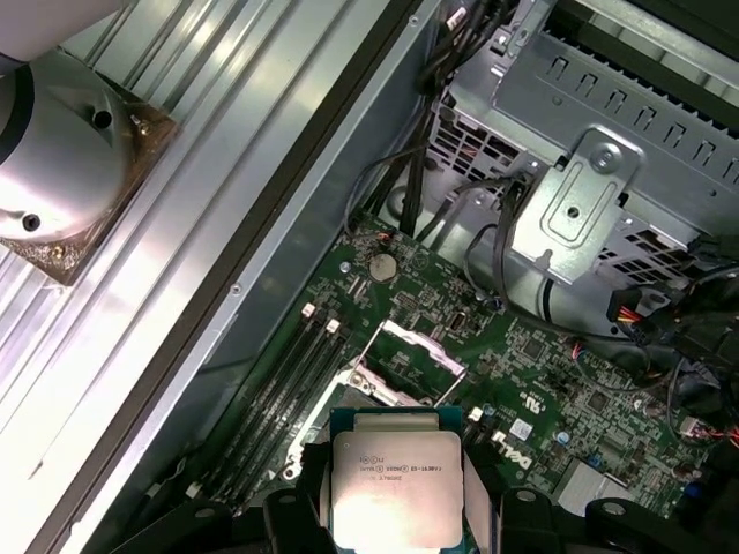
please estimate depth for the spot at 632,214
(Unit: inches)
It's 10.0in away.

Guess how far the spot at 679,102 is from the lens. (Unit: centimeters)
I'd say 25.6cm.

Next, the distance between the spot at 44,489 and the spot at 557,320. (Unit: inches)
Roughly 16.4in in a straight line.

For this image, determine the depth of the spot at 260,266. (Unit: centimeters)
Close to 18.8cm.

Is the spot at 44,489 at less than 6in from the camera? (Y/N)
N

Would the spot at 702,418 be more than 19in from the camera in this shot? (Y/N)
N

